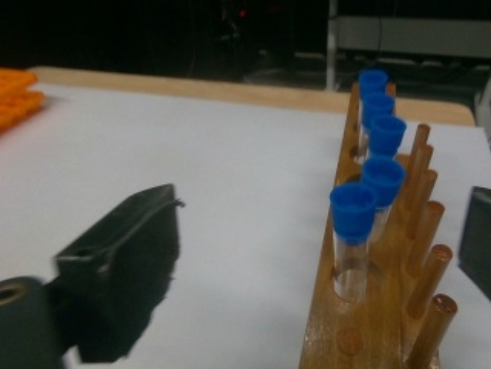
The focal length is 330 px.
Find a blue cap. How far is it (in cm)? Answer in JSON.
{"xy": [352, 196], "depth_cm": 11.9}
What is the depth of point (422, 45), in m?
1.55
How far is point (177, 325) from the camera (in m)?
0.22
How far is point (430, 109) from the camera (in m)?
0.45
